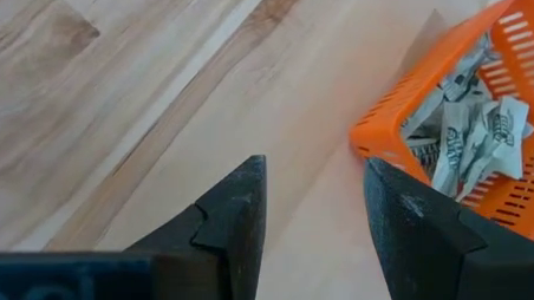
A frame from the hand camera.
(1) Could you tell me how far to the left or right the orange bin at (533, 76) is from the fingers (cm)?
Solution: Right by 16.2 cm
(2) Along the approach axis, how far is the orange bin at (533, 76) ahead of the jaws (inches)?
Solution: 6.3 in
